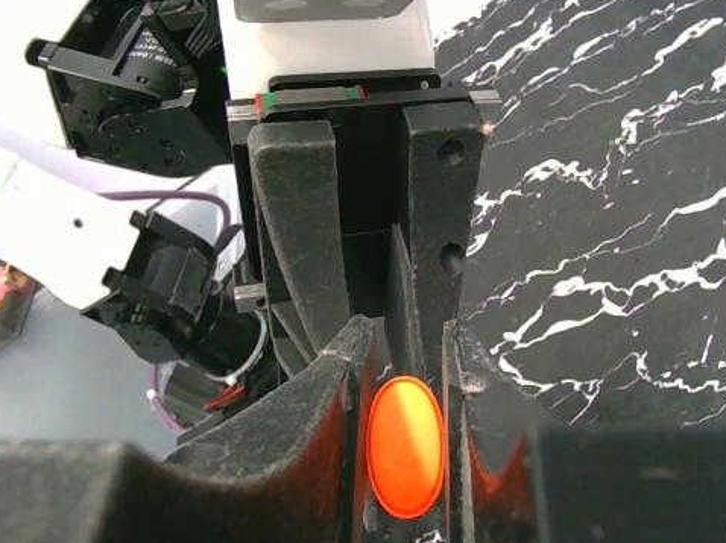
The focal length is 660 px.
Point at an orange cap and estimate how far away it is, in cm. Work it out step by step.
Pixel: (403, 425)
Edge pixels: (406, 376), (406, 517)
Apparent span = 517 - 376 = 141 px
Real span ≈ 2.6 cm
Depth = focal length × real span / apparent span = 660 × 2.6 / 141 = 12.2 cm
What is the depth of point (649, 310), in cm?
38.4
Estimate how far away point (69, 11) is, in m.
0.280
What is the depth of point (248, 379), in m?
0.523
